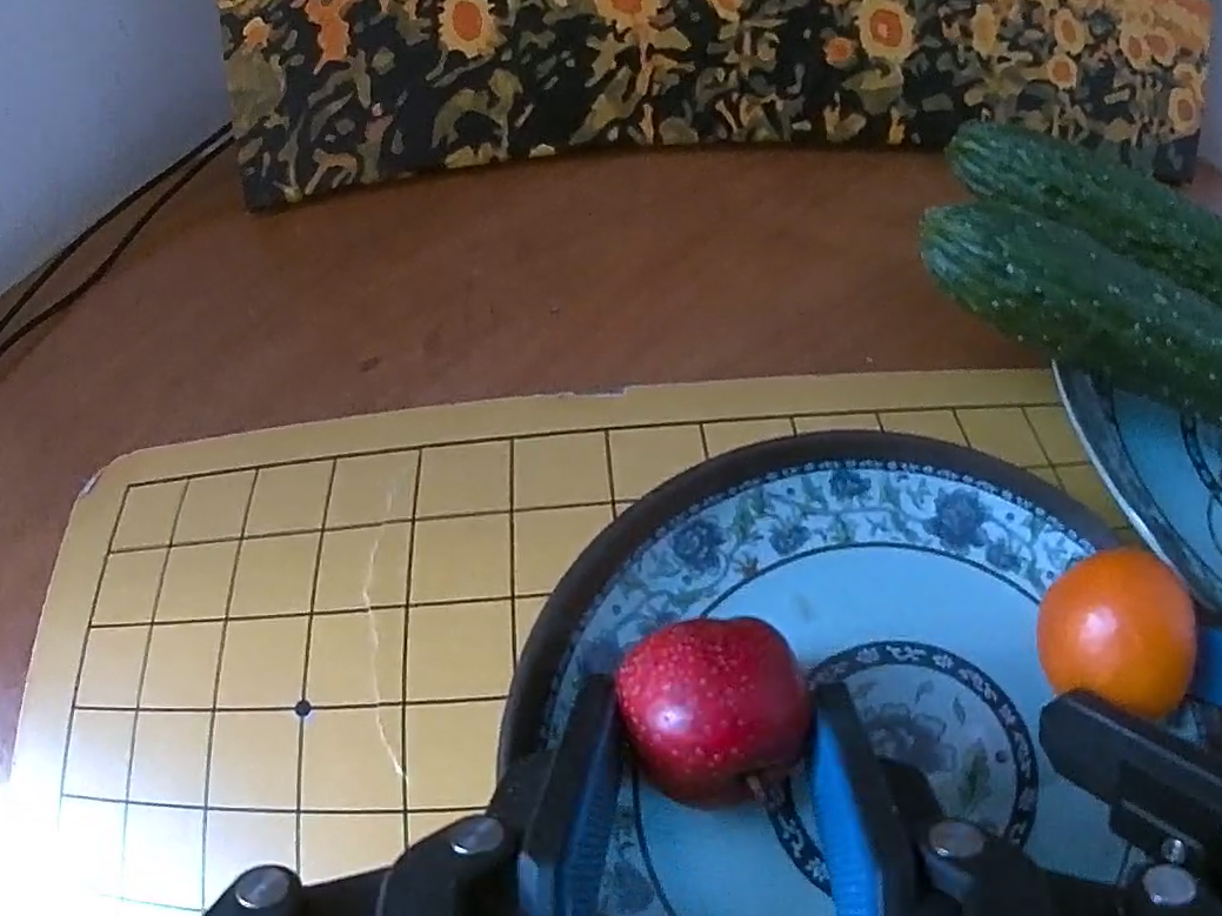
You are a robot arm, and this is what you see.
<question>With the blue patterned plate at column 856, row 495 as reference, answer right or left: where is the orange at column 1117, row 633 in the image?
Options: left | right</question>
<answer>right</answer>
<question>The red apple stays put; to reach it, must the blue patterned plate at column 856, row 495 move farther from the camera or closer to it?
Options: farther | closer</question>
<answer>closer</answer>
<question>Direction check: does moving the orange at column 1117, row 633 to the red apple mean going left or right in the image?
Options: right | left</question>
<answer>left</answer>
